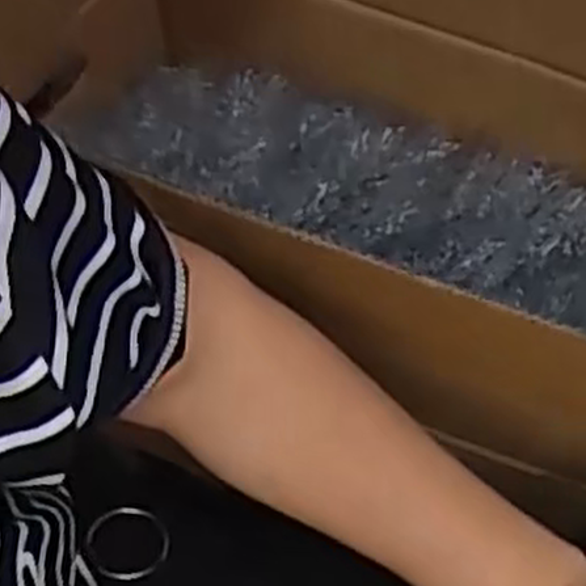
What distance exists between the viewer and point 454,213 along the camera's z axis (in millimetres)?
838

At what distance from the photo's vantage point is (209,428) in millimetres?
449

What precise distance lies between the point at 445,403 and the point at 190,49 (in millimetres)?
472

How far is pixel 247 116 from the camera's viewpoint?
0.92 metres

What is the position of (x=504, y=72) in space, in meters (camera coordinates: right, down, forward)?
(0.175, -0.184, 0.802)

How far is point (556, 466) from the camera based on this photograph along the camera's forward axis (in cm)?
58.1

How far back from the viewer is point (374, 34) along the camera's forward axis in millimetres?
829

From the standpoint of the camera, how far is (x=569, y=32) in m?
0.74

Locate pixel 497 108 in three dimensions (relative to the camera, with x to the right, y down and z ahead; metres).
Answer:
(0.176, -0.160, 0.837)

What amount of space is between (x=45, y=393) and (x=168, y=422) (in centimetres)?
16.4

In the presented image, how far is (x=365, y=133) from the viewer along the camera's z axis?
2.899ft

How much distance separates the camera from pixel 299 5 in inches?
33.03

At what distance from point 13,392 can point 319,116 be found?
64.8cm

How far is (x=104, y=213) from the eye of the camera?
0.34 meters

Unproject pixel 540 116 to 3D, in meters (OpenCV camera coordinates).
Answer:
(0.211, -0.152, 0.822)
